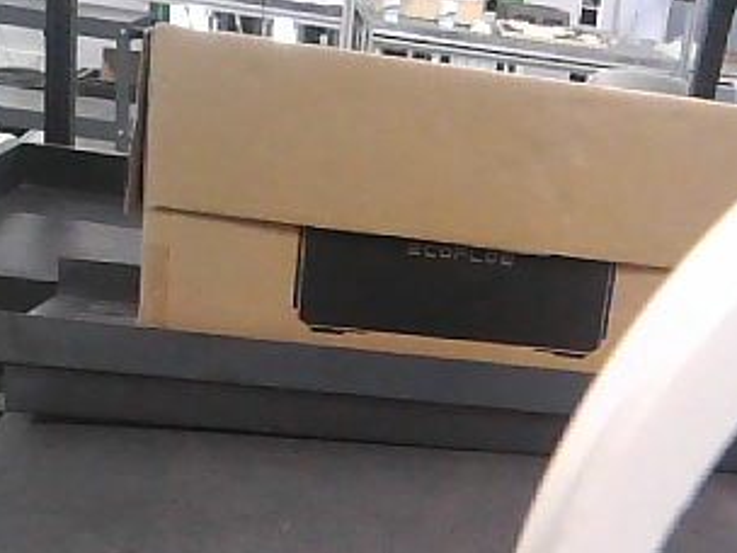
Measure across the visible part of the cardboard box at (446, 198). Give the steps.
Real span ≈ 21.0 cm
Endpoints: (429, 352), (461, 68)
Span in the image = √((461 - 429)² + (352 - 68)²) = 286 px
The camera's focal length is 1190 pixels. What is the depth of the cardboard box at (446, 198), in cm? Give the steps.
Distance from the camera = focal length · real span / span in the image = 1190 · 21.0 / 286 = 87.4 cm
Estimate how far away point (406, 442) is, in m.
0.92
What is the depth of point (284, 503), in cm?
81.6
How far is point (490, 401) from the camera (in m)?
0.91
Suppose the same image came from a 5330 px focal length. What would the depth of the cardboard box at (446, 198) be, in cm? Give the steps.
Distance from the camera = focal length · real span / span in the image = 5330 · 21.0 / 286 = 391.4 cm
